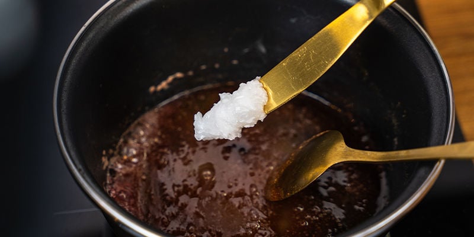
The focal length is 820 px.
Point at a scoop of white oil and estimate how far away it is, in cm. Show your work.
Position in the image: (232, 112)
Endpoints: (195, 137), (265, 90)
Apparent size = sqrt((265 - 195)^2 + (137 - 90)^2) = 84 px
Physical size ≈ 3.8 cm
Depth = focal length * physical size / apparent size = 820 * 3.8 / 84 = 37.1 cm
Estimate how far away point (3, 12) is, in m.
0.49
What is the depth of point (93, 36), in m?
0.38
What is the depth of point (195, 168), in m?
0.42
